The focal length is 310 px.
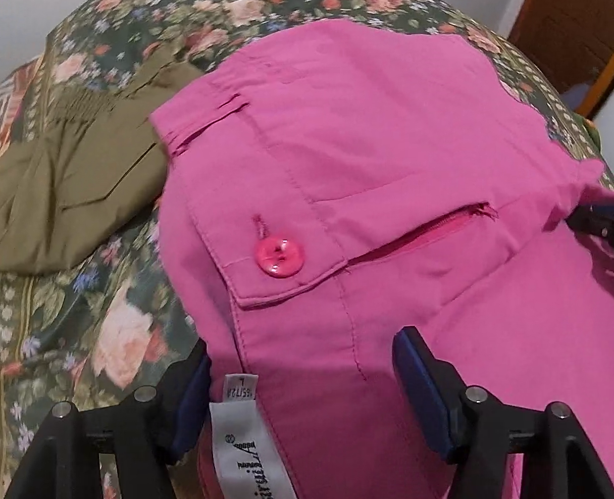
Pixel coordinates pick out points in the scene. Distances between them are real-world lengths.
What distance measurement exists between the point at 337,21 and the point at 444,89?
0.093m

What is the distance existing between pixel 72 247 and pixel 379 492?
262mm

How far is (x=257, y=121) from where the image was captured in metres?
0.136

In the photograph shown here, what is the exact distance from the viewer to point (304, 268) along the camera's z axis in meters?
0.106

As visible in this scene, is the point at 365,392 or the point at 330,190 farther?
the point at 330,190

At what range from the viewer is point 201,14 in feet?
1.003

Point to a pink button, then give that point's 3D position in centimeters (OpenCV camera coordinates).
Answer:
[277, 257], at (-1.0, 0.3, 10.5)

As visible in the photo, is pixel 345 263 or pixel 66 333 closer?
pixel 345 263

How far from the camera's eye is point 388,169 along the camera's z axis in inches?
5.35

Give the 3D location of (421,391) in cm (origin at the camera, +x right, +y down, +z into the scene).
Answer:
(3.4, 4.2, 8.0)

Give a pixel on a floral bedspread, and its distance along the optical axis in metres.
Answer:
(58,333), 0.167 metres

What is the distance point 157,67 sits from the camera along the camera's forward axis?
246mm

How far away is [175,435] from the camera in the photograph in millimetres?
63

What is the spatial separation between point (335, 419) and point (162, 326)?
0.084 meters

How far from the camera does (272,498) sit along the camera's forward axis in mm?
72

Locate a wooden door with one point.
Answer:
(583, 4)

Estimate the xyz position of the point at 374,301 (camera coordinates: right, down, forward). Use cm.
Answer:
(2.5, 1.9, 11.0)

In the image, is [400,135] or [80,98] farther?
[80,98]

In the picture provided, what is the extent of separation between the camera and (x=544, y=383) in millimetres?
108

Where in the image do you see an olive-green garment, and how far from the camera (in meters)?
[58,191], 0.219 meters

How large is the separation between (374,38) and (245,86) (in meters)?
0.113
